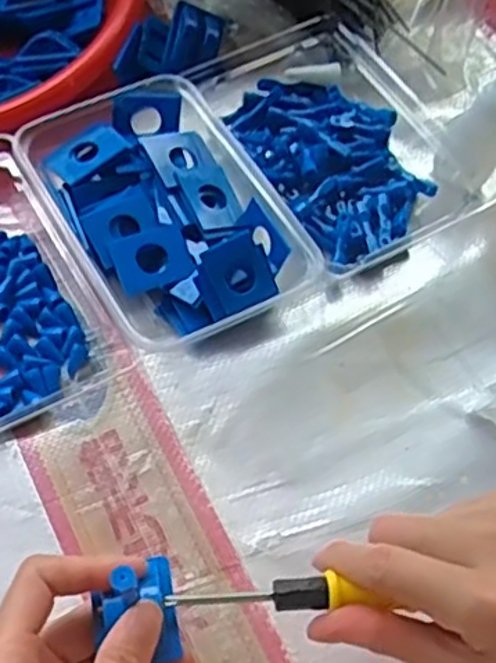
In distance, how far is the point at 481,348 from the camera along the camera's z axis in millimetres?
447

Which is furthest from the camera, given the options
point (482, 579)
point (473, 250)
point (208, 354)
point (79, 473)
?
point (473, 250)

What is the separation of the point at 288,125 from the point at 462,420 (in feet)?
0.697

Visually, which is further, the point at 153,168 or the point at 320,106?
the point at 320,106

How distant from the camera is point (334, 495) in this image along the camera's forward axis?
1.285 feet

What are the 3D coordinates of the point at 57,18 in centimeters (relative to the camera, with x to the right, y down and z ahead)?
(-12.4, -20.0, 53.0)

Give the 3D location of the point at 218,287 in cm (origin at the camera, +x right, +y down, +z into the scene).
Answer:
(-1.6, -2.3, 42.4)

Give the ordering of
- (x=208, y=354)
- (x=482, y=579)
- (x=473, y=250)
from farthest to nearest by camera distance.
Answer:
(x=473, y=250) → (x=208, y=354) → (x=482, y=579)

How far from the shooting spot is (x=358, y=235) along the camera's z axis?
1.522 ft

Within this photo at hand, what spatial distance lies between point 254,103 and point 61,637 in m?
0.348

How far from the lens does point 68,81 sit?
0.488 m

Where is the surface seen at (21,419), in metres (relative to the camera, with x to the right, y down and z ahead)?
(-0.116, 0.045, 0.398)

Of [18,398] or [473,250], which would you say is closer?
[18,398]

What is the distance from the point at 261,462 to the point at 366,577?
109 millimetres

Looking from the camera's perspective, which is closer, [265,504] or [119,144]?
[265,504]

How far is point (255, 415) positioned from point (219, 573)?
87 mm

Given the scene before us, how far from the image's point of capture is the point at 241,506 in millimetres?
384

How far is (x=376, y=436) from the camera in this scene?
1.355 feet

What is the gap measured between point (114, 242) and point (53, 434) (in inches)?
4.36

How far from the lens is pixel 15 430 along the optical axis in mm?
396

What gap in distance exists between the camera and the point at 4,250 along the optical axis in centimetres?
44.8

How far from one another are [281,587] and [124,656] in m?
0.070

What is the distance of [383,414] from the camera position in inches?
16.59
